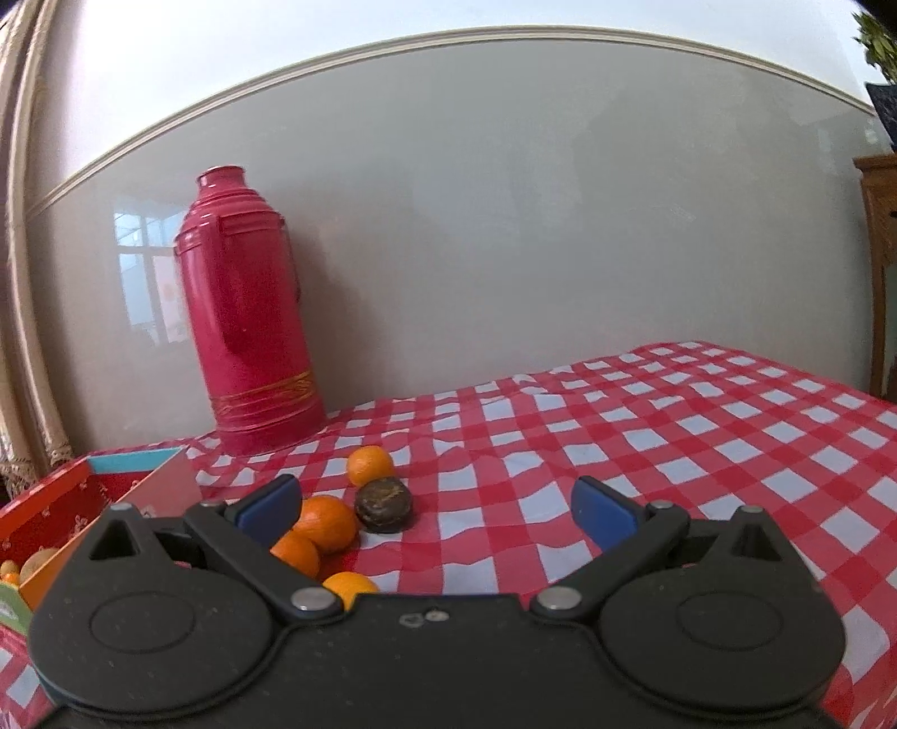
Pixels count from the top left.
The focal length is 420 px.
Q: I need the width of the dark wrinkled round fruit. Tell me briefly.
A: Side to side, the width of the dark wrinkled round fruit is about 39 millimetres.
